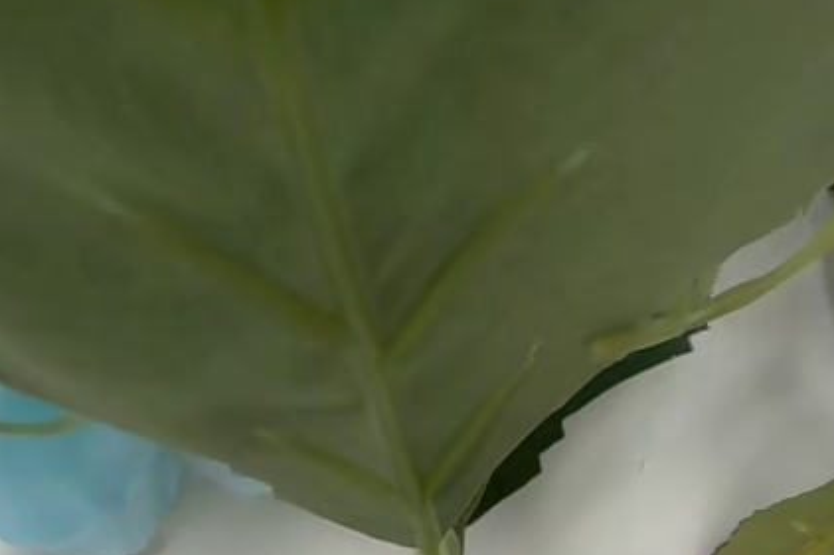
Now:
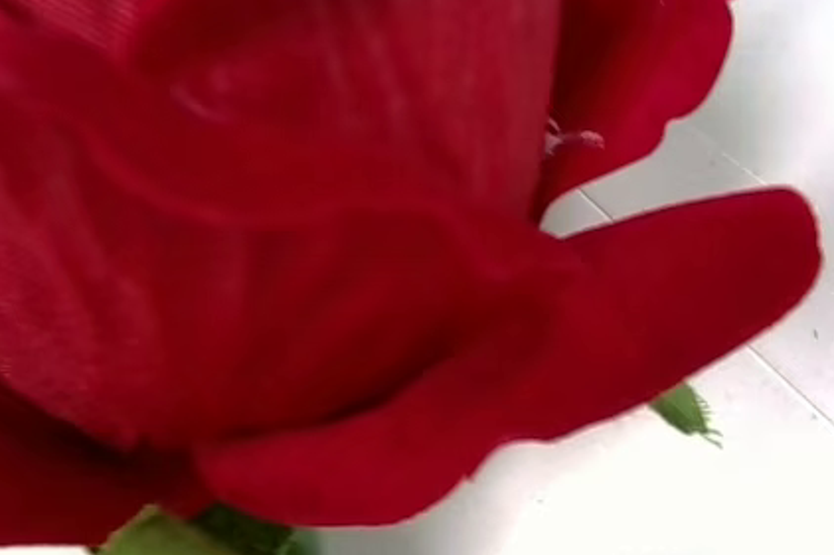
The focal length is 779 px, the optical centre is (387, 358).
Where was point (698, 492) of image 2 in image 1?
out of view
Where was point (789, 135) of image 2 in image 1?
out of view
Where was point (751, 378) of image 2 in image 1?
out of view
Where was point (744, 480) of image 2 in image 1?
out of view
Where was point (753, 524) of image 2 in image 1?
out of view
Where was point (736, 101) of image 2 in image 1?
out of view
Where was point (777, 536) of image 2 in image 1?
out of view
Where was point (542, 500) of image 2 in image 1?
out of view
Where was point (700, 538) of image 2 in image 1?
out of view
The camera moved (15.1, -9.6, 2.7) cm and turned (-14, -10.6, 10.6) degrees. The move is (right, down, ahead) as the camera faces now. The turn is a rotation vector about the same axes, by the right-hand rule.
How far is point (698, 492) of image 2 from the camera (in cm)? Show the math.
In image 1: out of view, so can't triangulate
Depth by eye ~ 11.5 cm
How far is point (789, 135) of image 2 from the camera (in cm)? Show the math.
In image 1: out of view, so can't triangulate
Depth by eye ~ 11.1 cm
